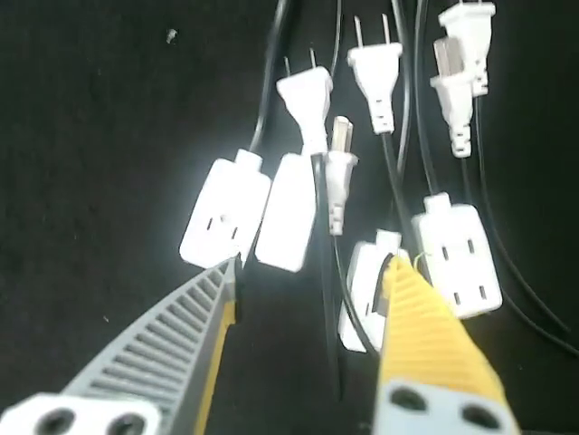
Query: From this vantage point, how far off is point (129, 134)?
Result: 0.215 m
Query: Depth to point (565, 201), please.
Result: 0.202 m
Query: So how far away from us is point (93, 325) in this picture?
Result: 0.219 m
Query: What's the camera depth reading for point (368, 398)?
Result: 0.215 m
